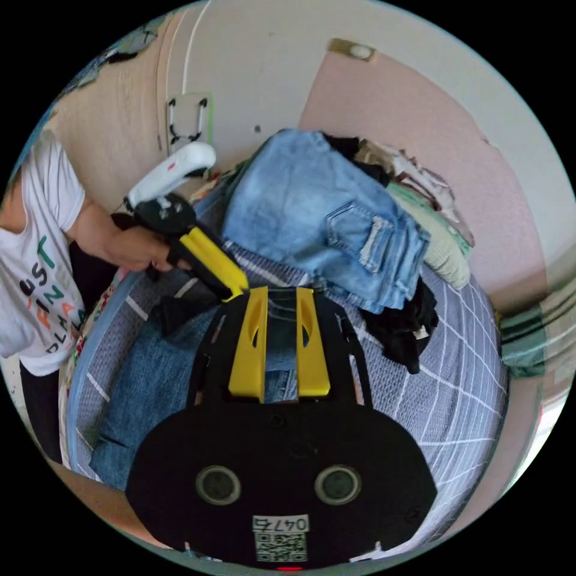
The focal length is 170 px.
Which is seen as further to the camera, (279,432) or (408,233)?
(408,233)

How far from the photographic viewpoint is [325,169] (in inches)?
13.88

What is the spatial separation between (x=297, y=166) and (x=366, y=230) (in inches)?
9.29

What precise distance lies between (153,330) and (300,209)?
39.7 centimetres

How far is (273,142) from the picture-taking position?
1.036 ft

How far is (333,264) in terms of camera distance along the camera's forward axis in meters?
0.37

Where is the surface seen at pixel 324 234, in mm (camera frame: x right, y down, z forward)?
(86, -139, 388)

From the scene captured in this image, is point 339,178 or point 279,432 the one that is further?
point 339,178

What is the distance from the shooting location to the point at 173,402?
226mm

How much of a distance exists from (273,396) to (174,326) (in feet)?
0.71

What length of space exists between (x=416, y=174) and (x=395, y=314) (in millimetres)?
564

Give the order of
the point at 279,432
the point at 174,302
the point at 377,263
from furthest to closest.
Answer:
the point at 377,263
the point at 174,302
the point at 279,432

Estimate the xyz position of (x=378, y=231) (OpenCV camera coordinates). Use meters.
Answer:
(0.238, -0.160, 0.393)

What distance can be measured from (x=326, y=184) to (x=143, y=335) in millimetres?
517

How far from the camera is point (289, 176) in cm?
33.8

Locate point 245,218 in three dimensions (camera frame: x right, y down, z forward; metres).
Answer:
(-0.096, -0.159, 0.337)

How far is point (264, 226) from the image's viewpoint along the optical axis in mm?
351

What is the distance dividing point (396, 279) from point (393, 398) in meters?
0.30

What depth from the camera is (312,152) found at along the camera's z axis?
340mm

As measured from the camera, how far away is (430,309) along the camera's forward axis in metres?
0.43

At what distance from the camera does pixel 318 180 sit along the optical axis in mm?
353

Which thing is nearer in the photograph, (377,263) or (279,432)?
(279,432)

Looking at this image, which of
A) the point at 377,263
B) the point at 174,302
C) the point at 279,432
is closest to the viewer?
the point at 279,432
